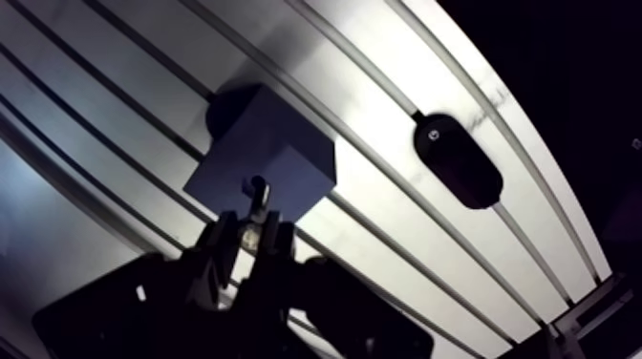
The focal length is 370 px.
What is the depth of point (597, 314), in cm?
189.2
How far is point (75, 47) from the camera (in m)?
0.250
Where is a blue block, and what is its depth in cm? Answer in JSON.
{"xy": [270, 146], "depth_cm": 22.1}
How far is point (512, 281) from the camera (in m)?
0.370
